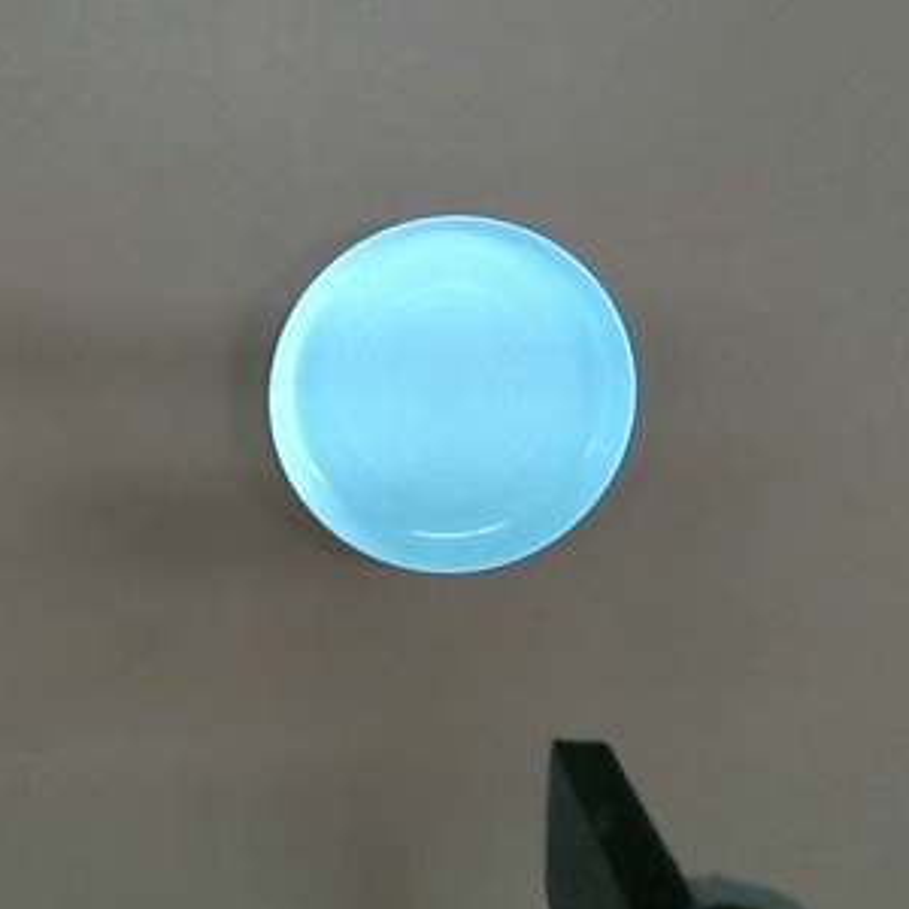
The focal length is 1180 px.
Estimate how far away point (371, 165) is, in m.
0.597
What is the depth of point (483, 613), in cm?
63.2
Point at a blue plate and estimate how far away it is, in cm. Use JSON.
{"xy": [456, 365], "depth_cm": 60.3}
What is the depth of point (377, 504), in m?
0.607
